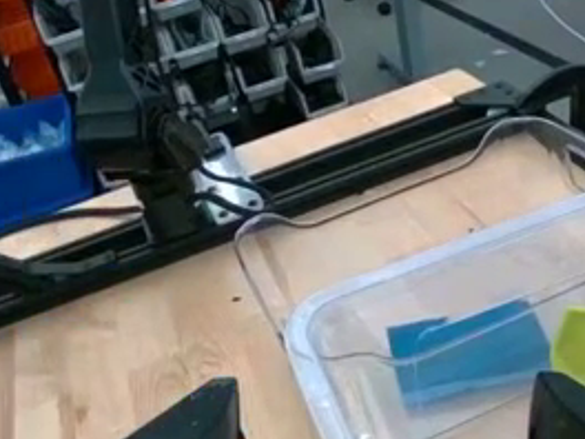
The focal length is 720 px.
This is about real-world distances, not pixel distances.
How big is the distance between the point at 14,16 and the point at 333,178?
2148 mm

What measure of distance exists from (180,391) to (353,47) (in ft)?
9.351

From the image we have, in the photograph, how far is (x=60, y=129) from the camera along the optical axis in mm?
2346

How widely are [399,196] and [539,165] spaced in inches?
5.33

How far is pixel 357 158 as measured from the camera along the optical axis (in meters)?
0.748

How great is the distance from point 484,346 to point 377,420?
0.268 feet

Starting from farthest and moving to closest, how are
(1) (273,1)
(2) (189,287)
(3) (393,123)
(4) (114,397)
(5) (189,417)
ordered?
(1) (273,1) → (3) (393,123) → (2) (189,287) → (4) (114,397) → (5) (189,417)

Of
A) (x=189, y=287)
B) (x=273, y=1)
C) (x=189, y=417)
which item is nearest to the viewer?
(x=189, y=417)

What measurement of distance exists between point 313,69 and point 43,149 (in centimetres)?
86.9

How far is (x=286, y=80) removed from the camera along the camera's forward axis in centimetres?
234.7

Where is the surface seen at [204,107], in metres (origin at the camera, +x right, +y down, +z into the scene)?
(-0.274, -0.348, 2.308)

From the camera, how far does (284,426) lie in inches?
19.30

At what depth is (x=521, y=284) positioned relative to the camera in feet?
1.305

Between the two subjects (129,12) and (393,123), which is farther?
(393,123)

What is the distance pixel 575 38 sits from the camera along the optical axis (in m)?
2.906

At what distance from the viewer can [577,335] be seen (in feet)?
1.231

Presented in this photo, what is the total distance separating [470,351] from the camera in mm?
437

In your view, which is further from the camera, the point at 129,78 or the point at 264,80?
the point at 264,80

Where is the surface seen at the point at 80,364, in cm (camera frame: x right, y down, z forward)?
(-17.7, 12.2, 59.7)

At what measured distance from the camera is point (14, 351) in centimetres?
63.2

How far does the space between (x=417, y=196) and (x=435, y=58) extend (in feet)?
8.179

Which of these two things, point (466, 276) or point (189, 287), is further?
point (189, 287)

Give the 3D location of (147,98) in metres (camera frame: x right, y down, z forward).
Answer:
(-0.121, -0.100, 0.614)
